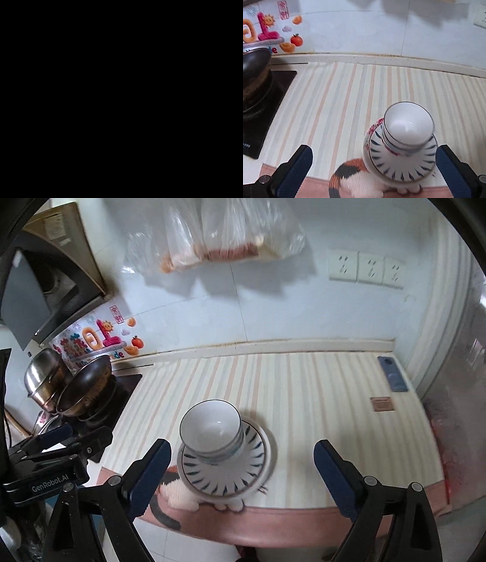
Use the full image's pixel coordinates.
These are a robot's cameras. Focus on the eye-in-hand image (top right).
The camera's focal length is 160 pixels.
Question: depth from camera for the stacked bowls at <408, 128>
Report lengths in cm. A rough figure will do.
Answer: 35 centimetres.

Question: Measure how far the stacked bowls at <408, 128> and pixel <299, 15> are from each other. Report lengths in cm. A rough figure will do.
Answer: 55 centimetres.

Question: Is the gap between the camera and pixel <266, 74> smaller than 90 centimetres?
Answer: Yes.

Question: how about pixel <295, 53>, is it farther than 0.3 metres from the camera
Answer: Yes.

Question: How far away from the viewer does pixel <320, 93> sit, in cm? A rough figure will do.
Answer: 55 centimetres.

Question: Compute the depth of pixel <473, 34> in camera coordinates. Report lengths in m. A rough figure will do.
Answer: 0.47 metres.

